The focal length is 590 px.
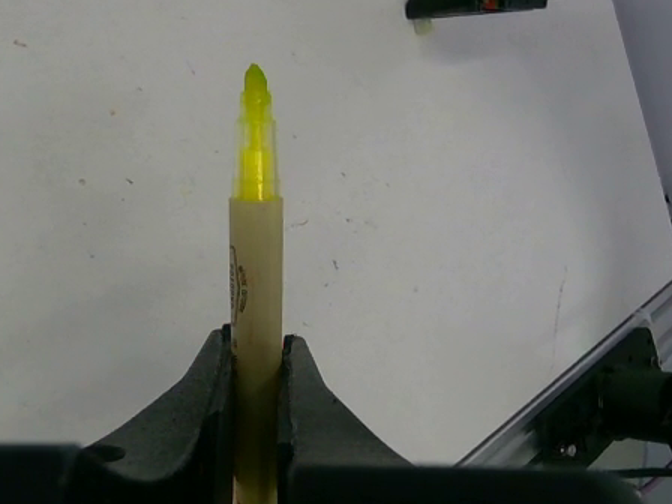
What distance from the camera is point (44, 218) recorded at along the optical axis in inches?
11.44

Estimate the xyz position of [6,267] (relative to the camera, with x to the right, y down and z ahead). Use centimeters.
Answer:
(-16.3, 0.8, 27.8)

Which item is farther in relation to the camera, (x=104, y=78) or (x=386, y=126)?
(x=386, y=126)

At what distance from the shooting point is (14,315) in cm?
27.7

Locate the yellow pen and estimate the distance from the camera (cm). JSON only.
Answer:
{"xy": [257, 287], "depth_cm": 11.9}

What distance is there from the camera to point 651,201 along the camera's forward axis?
66.9 cm

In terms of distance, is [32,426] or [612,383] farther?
[612,383]

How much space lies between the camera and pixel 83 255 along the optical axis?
0.300 meters

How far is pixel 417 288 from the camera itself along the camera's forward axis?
17.44 inches

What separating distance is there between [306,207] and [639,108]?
0.469 metres

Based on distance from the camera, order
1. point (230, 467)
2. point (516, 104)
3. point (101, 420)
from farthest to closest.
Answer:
1. point (516, 104)
2. point (101, 420)
3. point (230, 467)

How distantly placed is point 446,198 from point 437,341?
0.366ft

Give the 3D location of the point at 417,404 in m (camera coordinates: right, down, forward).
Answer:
(0.060, 0.112, 0.433)

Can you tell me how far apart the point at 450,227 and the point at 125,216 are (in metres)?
0.258

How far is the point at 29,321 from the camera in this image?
11.07 inches

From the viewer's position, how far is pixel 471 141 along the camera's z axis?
0.496m

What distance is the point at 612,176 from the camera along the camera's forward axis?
624mm

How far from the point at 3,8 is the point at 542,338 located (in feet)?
1.540
